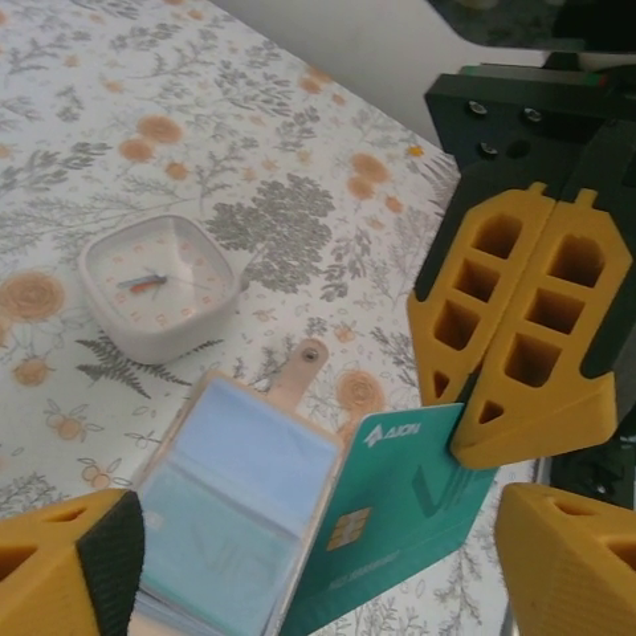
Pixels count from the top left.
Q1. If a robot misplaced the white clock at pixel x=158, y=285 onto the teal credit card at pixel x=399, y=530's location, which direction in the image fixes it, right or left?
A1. Left.

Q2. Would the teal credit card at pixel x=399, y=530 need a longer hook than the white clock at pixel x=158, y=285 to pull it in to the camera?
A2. No.

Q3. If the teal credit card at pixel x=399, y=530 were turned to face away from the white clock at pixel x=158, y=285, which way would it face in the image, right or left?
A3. Right.

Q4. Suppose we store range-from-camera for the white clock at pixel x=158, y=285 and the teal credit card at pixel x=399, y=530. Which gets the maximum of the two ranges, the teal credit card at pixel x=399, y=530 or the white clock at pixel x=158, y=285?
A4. The white clock.

